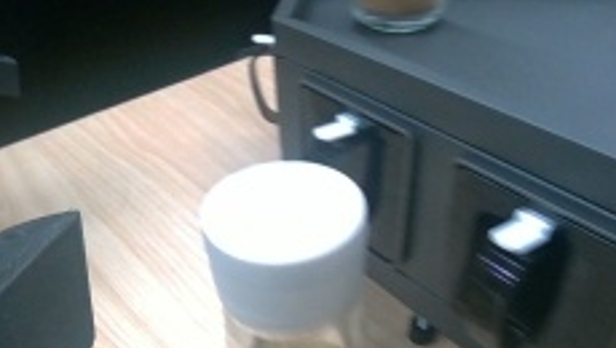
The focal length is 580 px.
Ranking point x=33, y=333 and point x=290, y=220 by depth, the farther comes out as point x=290, y=220.
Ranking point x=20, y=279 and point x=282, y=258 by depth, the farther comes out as point x=282, y=258.
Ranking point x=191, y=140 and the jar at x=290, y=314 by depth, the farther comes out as point x=191, y=140.
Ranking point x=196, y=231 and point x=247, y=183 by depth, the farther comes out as point x=196, y=231.
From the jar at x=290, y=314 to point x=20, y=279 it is 0.152 m.
